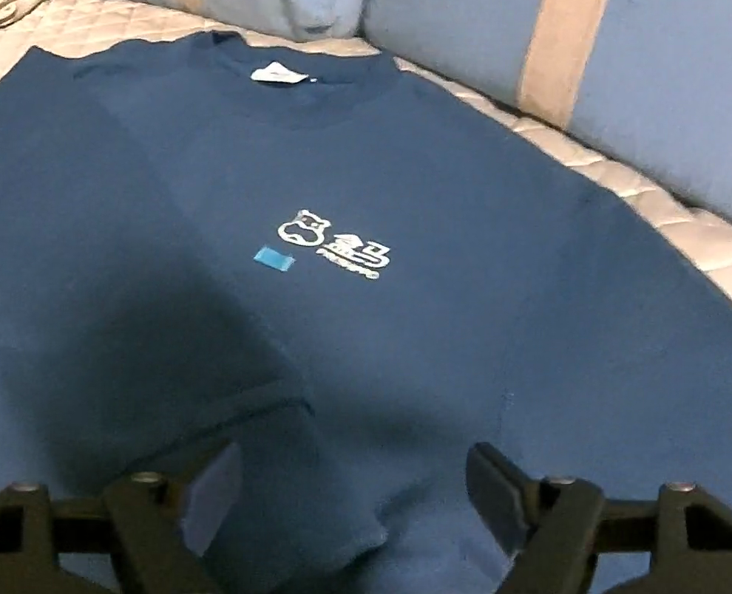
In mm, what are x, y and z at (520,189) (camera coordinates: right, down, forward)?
(93, -65, 320)

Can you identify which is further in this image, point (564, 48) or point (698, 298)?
point (564, 48)

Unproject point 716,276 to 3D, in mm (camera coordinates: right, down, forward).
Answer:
(206, -14, 277)

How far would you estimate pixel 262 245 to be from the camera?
291mm

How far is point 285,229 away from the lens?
0.987ft

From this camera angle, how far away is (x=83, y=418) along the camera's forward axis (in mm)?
204

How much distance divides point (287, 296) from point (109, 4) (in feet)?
1.73

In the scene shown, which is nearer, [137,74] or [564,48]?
[564,48]

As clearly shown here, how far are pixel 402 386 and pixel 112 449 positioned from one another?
4.88 inches

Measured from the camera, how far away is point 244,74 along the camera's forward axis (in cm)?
38.9

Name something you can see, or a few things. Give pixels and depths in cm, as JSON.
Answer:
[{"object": "dark blue T-shirt", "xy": [361, 279], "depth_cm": 28.0}]

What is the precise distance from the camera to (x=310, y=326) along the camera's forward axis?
25.7 centimetres

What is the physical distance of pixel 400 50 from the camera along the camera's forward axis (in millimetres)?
432

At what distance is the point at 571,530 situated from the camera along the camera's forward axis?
2.97 inches

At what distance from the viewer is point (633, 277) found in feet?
0.89

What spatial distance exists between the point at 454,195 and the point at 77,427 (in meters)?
0.24

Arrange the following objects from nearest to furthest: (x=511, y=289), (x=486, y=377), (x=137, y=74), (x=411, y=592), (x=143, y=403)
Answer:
(x=411, y=592)
(x=143, y=403)
(x=486, y=377)
(x=511, y=289)
(x=137, y=74)

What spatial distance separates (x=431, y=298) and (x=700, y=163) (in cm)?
22.3
